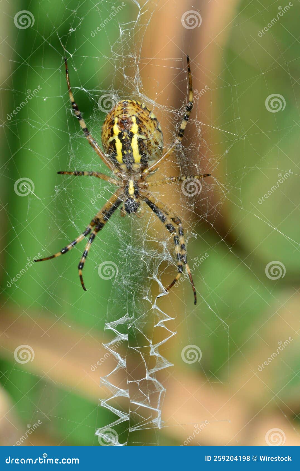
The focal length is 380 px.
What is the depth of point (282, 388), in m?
0.052
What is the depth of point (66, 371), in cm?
5.0
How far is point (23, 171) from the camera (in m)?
0.048
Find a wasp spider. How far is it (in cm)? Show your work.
Position in the image: (133, 171)
Edges: (127, 100), (165, 290)
Span in pixels = sqrt((165 - 127)**2 + (290 - 100)**2) = 194 px
Actual span ~ 2.5 cm
Depth = focal length * actual span / span in pixels = 380 * 2.5 / 194 = 4.9 cm
